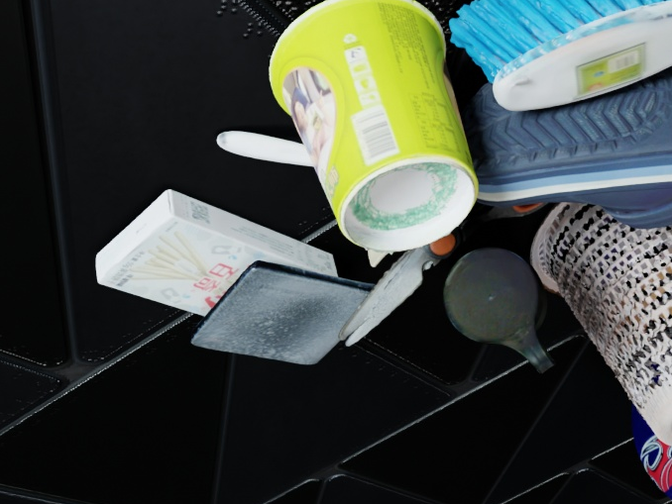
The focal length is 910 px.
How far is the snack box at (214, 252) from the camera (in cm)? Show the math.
Endpoints: (143, 211), (338, 275)
True size ≈ 15.0 cm
Size in pixels = √((338 − 143)² + (275 − 211)²) = 205 px
Distance from the camera = focal length × true size ÷ size in pixels = 910 × 15.0 ÷ 205 = 66.6 cm
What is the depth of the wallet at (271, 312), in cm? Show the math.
Endpoints: (192, 344), (372, 287)
True size ≈ 14.4 cm
Size in pixels = √((372 − 192)² + (344 − 287)²) = 189 px
Distance from the camera = focal length × true size ÷ size in pixels = 910 × 14.4 ÷ 189 = 69.3 cm
